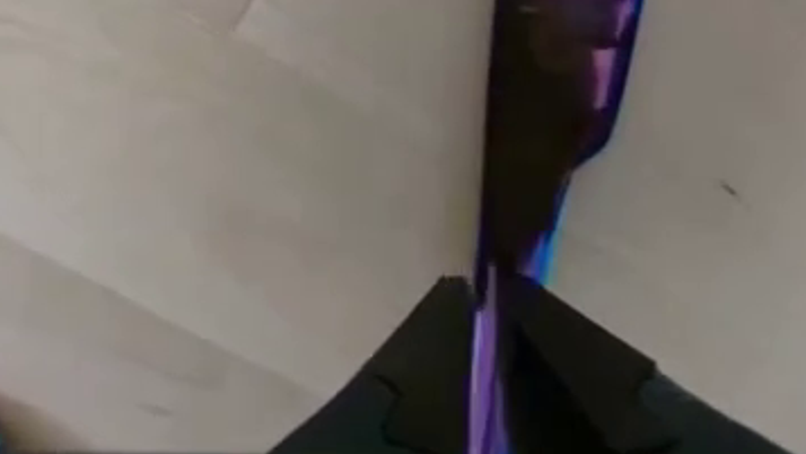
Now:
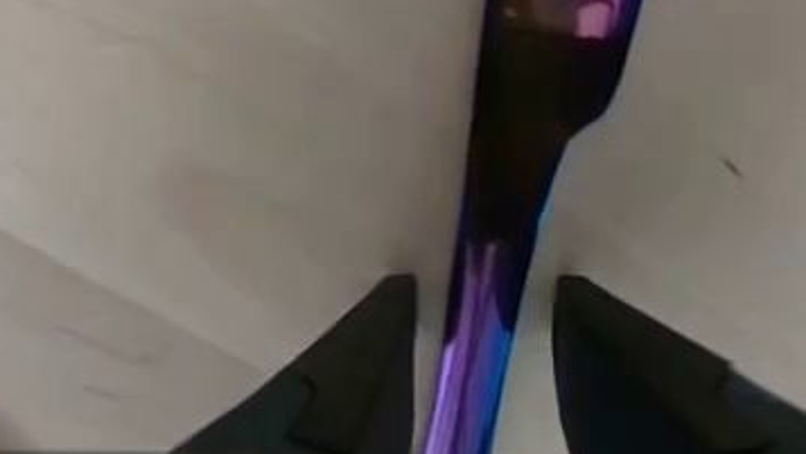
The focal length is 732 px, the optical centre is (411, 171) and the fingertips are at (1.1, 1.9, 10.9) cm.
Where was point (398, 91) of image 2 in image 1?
[415, 132]
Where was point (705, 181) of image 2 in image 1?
[703, 204]
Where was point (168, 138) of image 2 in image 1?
[210, 184]
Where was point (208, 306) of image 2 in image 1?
[252, 331]
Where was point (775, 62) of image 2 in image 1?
[763, 91]
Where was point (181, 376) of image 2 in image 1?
[231, 393]
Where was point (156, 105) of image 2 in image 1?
[200, 154]
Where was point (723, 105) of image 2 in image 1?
[717, 133]
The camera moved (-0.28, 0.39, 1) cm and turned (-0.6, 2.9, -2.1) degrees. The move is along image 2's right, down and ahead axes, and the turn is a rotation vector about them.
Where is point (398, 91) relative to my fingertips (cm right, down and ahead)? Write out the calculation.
In image 1: (415, 132)
Lens distortion: small
With the camera's turn undone = (415, 132) rotated by (0.6, -2.9, 2.1) degrees = (379, 124)
Parallax in y = 124 - 91 = 33 px
Pixels from centre = 124 - 171 = -47 px
Depth = (focal length · move down - pixels from centre · move ahead) / parallax = (732 · 0.39 - (-47) · 1) / 33 = (285.48 - (-47)) / 33 = 332.48 / 33 = 10.1 cm
Right of the camera = (x - centre x) · depth / focal length = (398 - 411) · 10.1 / 732 = -0.2 cm
Down from the camera = (y - centre y) · depth / focal length = (91 - 171) · 10.1 / 732 = -1.1 cm
Offset = (right, down, depth) - fingertips = (-0.2, -1.1, 10.1) - (1.1, 1.9, 10.9) = (-1.3, -3.0, -0.8) cm
Is that point where the fingertips would close? no
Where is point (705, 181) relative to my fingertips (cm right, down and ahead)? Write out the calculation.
In image 1: (703, 204)
Lens distortion: small
With the camera's turn undone = (703, 204) rotated by (0.6, -2.9, 2.1) degrees = (660, 206)
Parallax in x = 660 - 705 = -45 px
Pixels from centre = 660 - 411 = 249 px
Depth = (focal length · move right - pixels from centre · move ahead) / parallax = (732 · (-0.28) - 249 · 1) / (-45) = (-204.96 - 249) / (-45) = -453.96 / (-45) = 10.1 cm
Right of the camera = (x - centre x) · depth / focal length = (705 - 411) · 10.1 / 732 = 4.1 cm
Down from the camera = (y - centre y) · depth / focal length = (181 - 171) · 10.1 / 732 = 0.1 cm
Offset = (right, down, depth) - fingertips = (4.1, 0.1, 10.1) - (1.1, 1.9, 10.9) = (3.0, -1.8, -0.8) cm
Is that point where the fingertips would close? no
